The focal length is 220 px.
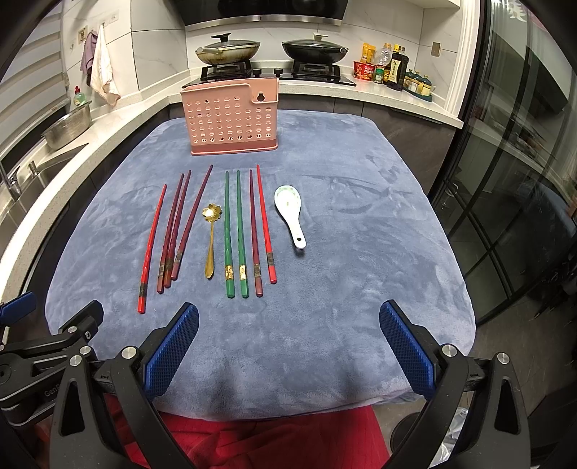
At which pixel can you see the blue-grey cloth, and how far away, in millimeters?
(361, 253), 277 millimeters

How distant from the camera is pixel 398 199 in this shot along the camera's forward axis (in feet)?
1.151

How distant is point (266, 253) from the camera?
269 millimetres

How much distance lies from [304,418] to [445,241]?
1.045 ft

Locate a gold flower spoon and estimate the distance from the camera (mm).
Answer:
(211, 242), 280 mm

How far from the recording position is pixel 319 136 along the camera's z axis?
480 millimetres

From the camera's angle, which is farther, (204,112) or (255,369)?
(204,112)

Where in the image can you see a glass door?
[523, 180]

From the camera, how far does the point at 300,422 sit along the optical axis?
0.168 m

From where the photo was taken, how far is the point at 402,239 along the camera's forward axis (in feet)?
0.963

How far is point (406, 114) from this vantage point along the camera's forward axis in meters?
0.742

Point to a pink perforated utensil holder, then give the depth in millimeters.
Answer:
[231,117], 361 millimeters

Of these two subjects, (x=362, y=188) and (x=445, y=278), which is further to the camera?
(x=362, y=188)

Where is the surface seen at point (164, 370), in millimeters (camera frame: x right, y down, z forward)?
(-50, 51, 68)

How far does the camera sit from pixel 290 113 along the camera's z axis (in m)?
0.573

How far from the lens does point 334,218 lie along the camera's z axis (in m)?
0.314

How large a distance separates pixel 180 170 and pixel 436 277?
1.552 ft

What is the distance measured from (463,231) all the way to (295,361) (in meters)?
1.111

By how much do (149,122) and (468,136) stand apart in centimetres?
141.4

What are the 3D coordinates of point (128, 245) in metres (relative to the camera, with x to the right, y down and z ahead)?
(-0.241, 0.004, 0.270)

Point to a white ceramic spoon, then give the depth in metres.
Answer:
(291, 213), 0.304 metres

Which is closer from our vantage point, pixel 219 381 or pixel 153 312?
pixel 219 381
